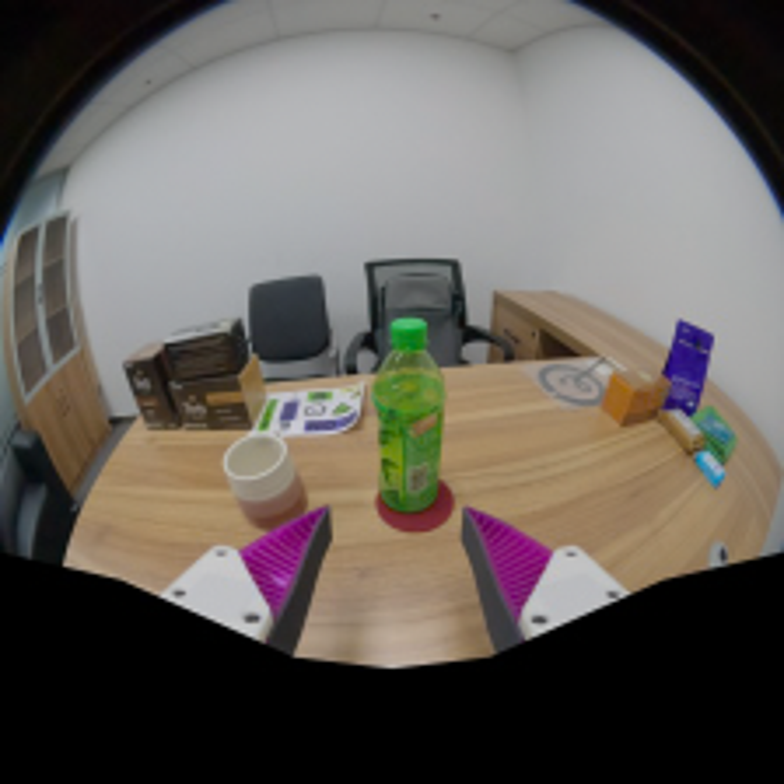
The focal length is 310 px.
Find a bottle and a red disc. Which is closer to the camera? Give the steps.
Bottle: at (411, 397), depth: about 25.5 cm
Red disc: at (439, 509), depth: about 31.8 cm
Compare the depths: 25.5 < 31.8
Answer: bottle
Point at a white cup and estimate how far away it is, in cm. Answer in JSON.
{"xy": [264, 484], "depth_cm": 27.1}
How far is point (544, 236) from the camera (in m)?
1.47
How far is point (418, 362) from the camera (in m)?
0.26
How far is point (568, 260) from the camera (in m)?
1.31
